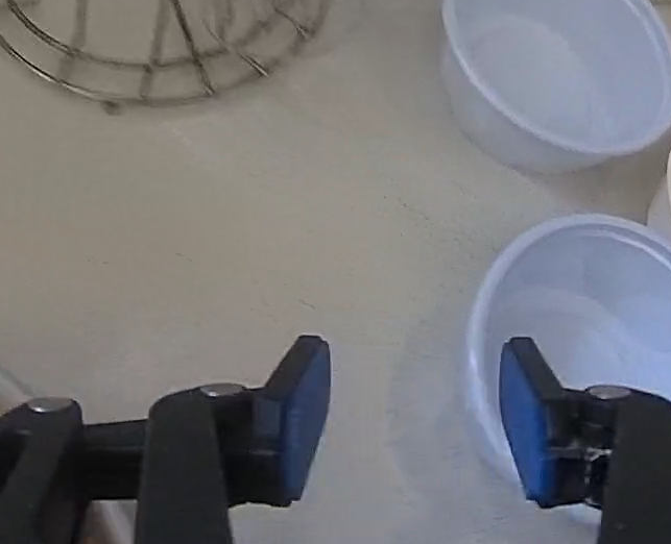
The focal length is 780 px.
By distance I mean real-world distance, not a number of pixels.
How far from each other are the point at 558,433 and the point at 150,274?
211 mm

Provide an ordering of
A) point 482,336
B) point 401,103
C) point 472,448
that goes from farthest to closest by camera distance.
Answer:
1. point 401,103
2. point 472,448
3. point 482,336

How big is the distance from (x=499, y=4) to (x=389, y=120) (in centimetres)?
9.1

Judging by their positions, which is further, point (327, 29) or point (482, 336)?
point (327, 29)

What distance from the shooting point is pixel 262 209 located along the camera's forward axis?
1.021ft

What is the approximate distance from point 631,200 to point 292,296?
17.4 centimetres

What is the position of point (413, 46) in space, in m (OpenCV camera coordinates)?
(0.036, -0.107, 0.359)

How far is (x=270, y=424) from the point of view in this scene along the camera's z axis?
103 millimetres

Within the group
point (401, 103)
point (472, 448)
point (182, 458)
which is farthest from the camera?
point (401, 103)

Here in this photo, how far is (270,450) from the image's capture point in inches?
3.97

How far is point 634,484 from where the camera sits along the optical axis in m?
0.078

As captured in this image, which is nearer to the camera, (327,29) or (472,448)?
(472,448)

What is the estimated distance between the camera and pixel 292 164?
321 millimetres

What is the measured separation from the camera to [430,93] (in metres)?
0.351

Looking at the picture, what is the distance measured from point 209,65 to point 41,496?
0.902ft

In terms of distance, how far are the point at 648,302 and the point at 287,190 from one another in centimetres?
15.6

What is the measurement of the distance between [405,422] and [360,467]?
0.99 inches

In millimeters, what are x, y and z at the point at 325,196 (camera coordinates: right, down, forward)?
(-4, -31, 320)

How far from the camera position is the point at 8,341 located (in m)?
0.269

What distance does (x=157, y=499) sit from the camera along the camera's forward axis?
78mm

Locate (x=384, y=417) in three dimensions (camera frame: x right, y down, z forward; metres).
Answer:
(0.018, 0.055, 0.293)

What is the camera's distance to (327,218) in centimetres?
31.7
